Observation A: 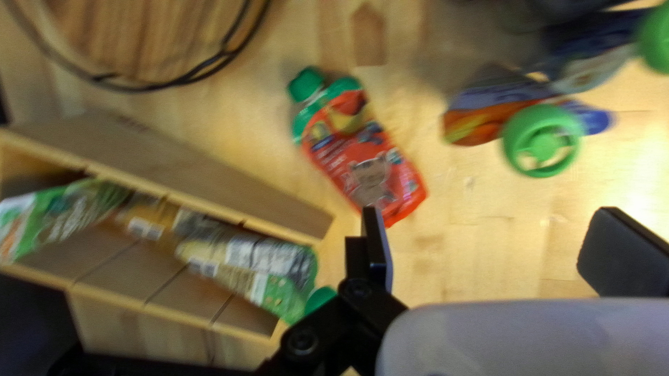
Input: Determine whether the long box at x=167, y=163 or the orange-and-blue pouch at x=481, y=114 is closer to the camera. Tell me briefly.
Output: The orange-and-blue pouch is nearer.
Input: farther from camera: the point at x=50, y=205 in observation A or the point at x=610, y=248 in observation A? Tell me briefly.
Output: Farther: the point at x=50, y=205 in observation A
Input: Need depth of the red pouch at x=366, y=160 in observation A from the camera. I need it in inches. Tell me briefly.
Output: About 12.0 inches from the camera.
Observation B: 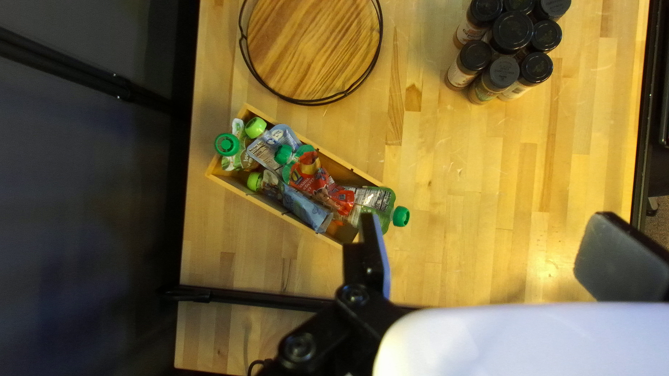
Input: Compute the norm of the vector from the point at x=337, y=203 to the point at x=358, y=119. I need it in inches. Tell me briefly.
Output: Looks like 7.0 inches.
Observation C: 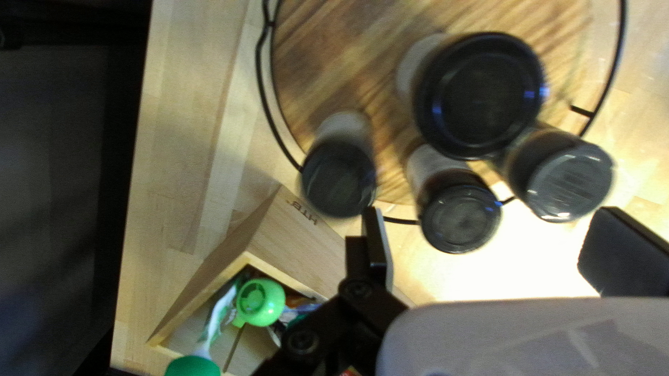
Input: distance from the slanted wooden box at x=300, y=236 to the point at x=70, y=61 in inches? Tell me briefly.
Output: Somewhere around 14.5 inches.
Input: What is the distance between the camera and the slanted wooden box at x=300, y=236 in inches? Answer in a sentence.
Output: The camera is 12.0 inches from the slanted wooden box at x=300, y=236.
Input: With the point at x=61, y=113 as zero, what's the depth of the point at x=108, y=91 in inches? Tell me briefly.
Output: I'd say 2.7 inches.
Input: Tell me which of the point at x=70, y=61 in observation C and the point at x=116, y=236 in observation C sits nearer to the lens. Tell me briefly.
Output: The point at x=70, y=61 in observation C, I think.
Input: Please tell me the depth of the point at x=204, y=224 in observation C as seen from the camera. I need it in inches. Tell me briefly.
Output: 14.5 inches or so.
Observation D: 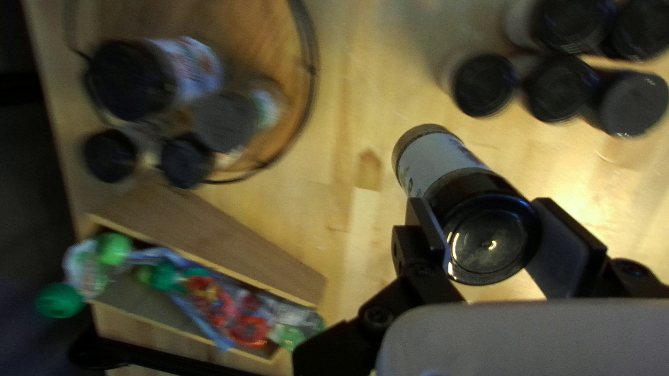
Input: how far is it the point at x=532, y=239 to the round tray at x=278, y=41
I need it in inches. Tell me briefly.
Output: Straight line: 11.5 inches.
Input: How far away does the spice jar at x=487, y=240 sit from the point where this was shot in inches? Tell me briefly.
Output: Somewhere near 5.7 inches.
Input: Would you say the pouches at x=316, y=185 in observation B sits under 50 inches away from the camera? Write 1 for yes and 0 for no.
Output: 1
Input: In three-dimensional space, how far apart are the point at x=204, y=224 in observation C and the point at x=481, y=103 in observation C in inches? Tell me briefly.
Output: My estimate is 11.6 inches.
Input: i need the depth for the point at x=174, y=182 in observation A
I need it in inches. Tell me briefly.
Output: Roughly 11.7 inches from the viewpoint.
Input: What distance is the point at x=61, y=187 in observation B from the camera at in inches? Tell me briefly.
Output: It's about 23.3 inches away.
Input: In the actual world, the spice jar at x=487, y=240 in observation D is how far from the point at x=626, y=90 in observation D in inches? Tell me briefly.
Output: I get 7.2 inches.
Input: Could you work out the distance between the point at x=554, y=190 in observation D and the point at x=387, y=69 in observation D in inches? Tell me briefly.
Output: 8.5 inches
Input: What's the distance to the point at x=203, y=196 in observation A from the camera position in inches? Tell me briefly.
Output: It's 11.7 inches away.
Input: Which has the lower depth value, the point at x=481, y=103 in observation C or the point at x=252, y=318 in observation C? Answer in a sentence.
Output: The closer one is the point at x=481, y=103 in observation C.
